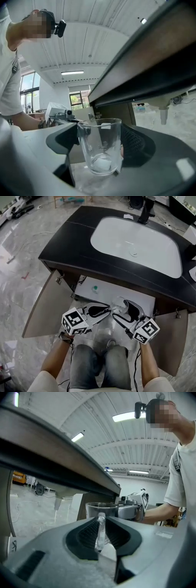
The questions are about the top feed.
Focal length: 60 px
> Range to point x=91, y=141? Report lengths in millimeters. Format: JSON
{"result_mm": 63}
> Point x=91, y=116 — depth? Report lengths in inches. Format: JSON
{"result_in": 16.1}
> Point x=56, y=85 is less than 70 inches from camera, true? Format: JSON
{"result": false}
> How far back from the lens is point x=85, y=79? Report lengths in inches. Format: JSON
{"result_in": 183.3}
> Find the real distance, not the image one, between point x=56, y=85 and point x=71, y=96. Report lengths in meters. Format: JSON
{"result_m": 1.507}
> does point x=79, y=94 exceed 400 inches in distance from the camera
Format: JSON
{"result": false}
